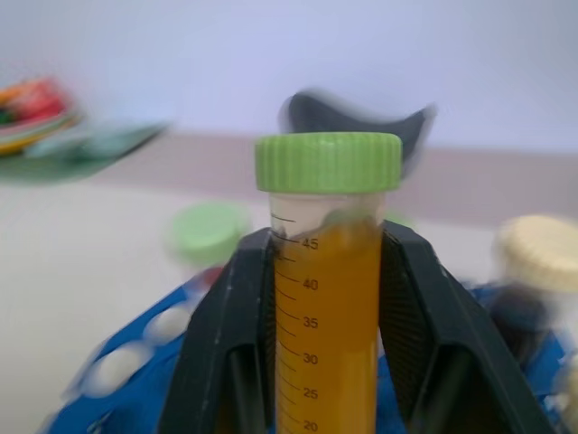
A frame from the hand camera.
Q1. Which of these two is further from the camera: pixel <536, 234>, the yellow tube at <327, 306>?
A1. Pixel <536, 234>

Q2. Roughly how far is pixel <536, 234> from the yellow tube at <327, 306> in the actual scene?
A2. 102 millimetres

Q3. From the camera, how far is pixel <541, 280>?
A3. 127 millimetres

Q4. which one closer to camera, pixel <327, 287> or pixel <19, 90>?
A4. Pixel <327, 287>

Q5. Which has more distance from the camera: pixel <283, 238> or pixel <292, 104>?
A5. Pixel <292, 104>

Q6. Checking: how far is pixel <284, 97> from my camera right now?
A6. 506 millimetres

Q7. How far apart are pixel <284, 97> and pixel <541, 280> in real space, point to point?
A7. 435 millimetres

